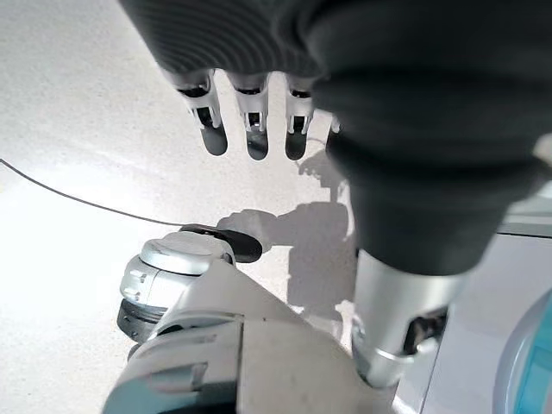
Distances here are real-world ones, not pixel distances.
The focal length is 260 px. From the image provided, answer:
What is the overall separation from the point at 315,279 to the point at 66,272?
554mm

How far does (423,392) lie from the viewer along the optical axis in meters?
0.575

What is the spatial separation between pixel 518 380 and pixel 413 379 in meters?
0.214

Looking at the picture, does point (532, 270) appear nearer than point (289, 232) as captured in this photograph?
Yes

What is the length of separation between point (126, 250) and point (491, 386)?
73.5 cm

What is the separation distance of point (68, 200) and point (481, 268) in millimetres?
853

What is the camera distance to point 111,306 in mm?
562

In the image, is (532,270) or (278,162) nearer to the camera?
(532,270)

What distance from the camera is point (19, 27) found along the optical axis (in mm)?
523

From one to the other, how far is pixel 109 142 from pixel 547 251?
847mm

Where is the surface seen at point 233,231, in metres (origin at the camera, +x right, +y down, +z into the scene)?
(-0.091, 0.008, 0.629)

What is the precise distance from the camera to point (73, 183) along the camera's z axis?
54.7 cm

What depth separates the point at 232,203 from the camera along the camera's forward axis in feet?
2.097

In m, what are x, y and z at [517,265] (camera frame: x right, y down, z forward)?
(0.452, 0.068, 0.492)

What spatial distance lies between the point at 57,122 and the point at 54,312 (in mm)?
381

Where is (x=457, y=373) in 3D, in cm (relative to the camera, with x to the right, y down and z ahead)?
(36.3, 28.2, 52.2)

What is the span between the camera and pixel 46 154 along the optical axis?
1.756 ft

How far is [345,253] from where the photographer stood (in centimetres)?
72.8

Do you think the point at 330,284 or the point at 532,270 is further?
the point at 330,284

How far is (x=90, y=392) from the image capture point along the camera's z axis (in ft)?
1.805

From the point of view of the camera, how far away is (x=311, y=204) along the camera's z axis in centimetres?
70.2
